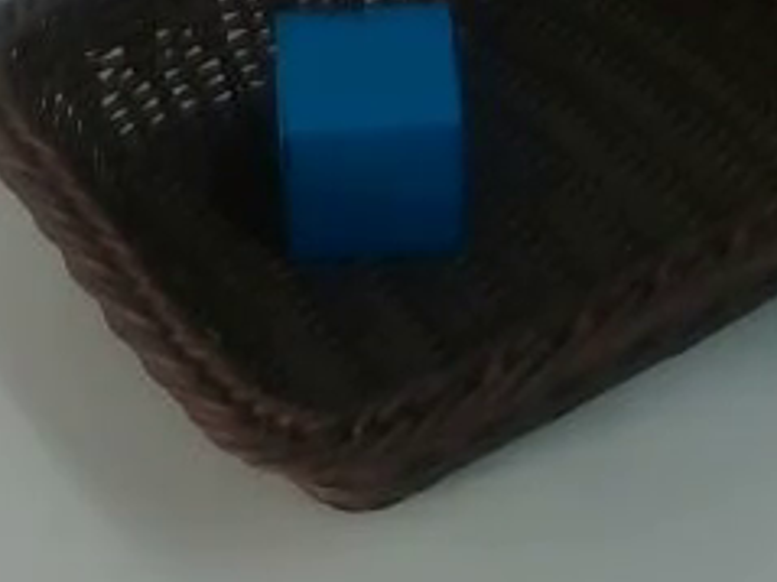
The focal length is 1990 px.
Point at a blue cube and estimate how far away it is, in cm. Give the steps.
Pixel: (365, 79)
Edge pixels: (363, 11), (379, 254)
Apparent size = √((379 − 363)² + (254 − 11)²) = 244 px
Actual size ≈ 6.8 cm
Distance = focal length × actual size / apparent size = 1990 × 6.8 / 244 = 55.5 cm
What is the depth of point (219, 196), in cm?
59.2
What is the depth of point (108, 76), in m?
0.580
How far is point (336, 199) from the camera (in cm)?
55.2
